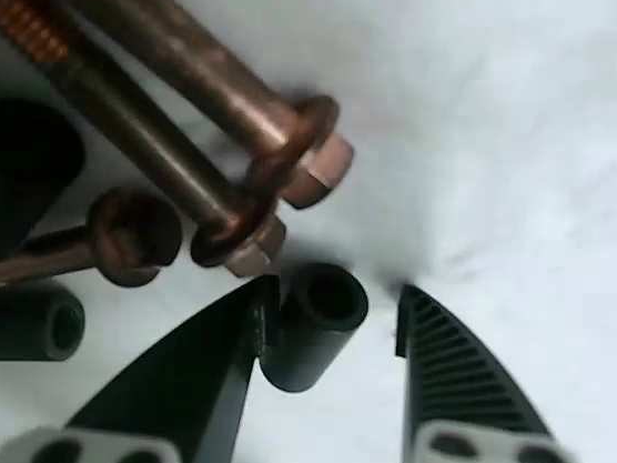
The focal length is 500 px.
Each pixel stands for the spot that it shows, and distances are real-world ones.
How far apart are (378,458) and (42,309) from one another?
5.32 inches

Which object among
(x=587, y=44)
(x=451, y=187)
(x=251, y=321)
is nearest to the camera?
(x=587, y=44)

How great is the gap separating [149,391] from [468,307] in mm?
72

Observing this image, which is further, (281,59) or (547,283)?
(547,283)

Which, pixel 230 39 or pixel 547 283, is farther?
pixel 547 283

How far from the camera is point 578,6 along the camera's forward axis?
0.214 feet

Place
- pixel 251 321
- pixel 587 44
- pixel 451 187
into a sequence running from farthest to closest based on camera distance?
pixel 251 321
pixel 451 187
pixel 587 44

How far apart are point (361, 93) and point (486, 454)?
58mm

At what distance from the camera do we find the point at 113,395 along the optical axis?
0.291 feet

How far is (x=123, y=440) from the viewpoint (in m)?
0.077

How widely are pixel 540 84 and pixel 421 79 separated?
0.017 meters

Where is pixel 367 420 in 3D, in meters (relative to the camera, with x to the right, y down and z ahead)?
(0.020, 0.063, 0.170)

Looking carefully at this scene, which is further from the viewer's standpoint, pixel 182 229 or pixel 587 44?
pixel 182 229

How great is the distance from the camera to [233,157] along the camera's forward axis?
0.096 m

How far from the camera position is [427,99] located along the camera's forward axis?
3.07 inches

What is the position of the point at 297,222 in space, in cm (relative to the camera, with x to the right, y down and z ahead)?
(-0.2, -0.2, 10.4)

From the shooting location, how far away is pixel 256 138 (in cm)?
8.0

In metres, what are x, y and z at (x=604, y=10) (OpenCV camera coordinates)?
(0.039, -0.029, 0.065)

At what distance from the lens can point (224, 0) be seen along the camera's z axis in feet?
0.232

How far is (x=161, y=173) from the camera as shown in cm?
8.5

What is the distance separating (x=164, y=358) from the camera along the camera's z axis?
0.325 feet

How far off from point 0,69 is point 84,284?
60 mm
